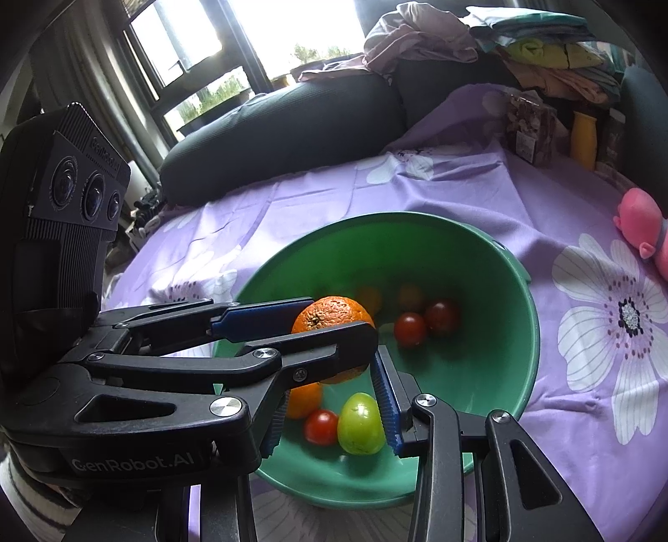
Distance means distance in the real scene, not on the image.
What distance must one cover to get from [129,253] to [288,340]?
1682mm

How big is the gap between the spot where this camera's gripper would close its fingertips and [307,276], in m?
0.112

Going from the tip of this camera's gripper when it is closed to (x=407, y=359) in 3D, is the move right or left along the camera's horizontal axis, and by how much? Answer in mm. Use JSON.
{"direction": "right", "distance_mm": 58}

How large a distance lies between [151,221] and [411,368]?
0.852m

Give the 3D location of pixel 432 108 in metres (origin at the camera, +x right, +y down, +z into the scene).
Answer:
(0.199, -0.356, 0.395)

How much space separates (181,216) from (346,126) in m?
0.508

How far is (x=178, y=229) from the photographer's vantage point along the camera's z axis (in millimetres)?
567

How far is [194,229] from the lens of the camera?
1.696 ft

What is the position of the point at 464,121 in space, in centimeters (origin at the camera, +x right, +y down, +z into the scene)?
(25.1, -31.5, 37.1)

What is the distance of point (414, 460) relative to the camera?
0.133 m

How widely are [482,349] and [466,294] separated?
0.043m

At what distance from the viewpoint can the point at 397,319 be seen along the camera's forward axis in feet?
0.649

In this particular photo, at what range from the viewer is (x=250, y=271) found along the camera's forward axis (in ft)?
0.940

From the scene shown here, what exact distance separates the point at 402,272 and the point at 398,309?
1.32 inches

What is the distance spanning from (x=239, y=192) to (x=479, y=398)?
2.037ft

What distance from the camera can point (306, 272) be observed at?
0.227 m

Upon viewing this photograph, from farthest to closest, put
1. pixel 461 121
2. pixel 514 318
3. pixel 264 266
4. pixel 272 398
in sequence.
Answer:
pixel 461 121, pixel 264 266, pixel 514 318, pixel 272 398

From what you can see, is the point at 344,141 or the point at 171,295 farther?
the point at 344,141

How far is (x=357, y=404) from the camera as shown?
15.4 centimetres

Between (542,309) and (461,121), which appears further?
(461,121)

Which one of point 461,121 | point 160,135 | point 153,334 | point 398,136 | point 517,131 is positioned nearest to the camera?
point 153,334

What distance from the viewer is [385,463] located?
13.9 centimetres

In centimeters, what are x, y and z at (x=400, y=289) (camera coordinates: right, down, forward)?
(5.9, 0.3, 21.8)

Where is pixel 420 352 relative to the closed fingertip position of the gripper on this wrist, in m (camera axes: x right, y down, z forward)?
(0.068, 0.016, 0.060)

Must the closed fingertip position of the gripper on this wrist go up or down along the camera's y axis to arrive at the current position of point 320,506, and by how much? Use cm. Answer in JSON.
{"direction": "down", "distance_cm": 5.8}

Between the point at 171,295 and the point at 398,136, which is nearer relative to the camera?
the point at 171,295

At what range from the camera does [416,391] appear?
8.3 cm
